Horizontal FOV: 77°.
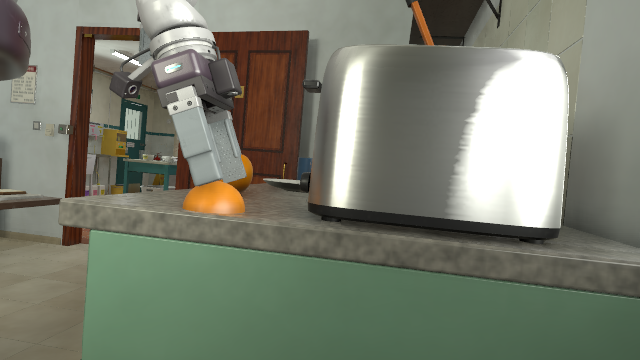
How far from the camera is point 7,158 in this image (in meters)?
4.03

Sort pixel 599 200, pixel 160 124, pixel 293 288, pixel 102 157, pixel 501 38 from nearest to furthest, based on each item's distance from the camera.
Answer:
1. pixel 293 288
2. pixel 599 200
3. pixel 501 38
4. pixel 102 157
5. pixel 160 124

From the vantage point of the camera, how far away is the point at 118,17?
3.79 meters

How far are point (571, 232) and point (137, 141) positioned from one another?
31.591 feet

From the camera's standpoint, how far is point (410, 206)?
0.40m

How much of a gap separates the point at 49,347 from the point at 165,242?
203.0 centimetres

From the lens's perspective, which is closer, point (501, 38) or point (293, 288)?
point (293, 288)

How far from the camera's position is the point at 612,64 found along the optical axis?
52.8 cm

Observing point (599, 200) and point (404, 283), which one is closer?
point (404, 283)

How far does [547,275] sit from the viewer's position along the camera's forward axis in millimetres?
351

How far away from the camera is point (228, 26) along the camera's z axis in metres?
3.61

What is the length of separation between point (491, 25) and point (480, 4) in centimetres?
24.7

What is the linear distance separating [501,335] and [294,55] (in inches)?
123.97

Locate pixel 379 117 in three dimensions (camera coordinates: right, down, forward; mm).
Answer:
(61, -64, 410)

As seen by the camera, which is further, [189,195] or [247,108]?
[247,108]

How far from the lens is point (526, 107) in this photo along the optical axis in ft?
1.27

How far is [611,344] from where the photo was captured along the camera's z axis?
344 mm

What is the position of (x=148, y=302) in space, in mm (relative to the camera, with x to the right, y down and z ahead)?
(-178, 127, 418)

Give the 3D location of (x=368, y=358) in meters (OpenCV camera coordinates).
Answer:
(0.046, 0.168, 0.379)

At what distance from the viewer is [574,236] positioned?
1.597 ft

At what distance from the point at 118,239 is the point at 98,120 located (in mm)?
8503

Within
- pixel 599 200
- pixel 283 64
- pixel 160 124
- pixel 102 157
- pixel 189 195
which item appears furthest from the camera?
pixel 160 124

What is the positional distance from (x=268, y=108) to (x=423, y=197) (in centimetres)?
304.0
